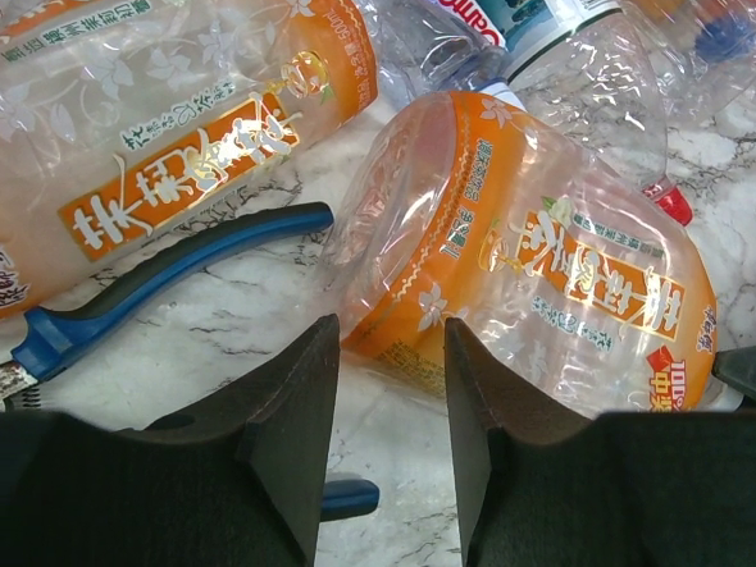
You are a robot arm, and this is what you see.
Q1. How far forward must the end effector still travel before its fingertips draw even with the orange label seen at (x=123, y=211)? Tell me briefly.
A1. 2.8 cm ahead.

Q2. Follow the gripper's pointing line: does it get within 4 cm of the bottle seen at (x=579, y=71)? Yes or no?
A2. no

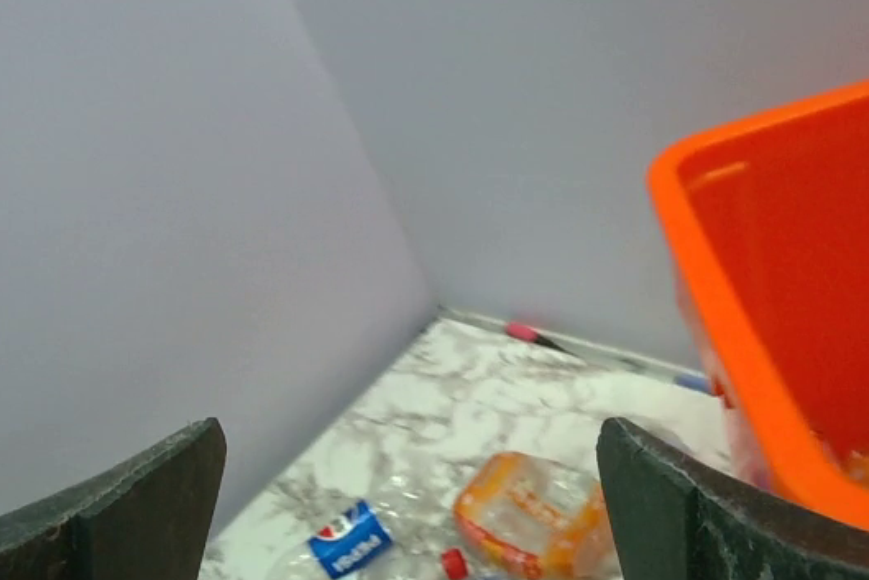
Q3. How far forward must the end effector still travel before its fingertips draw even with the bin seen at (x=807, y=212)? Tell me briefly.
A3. 25.1 cm ahead.

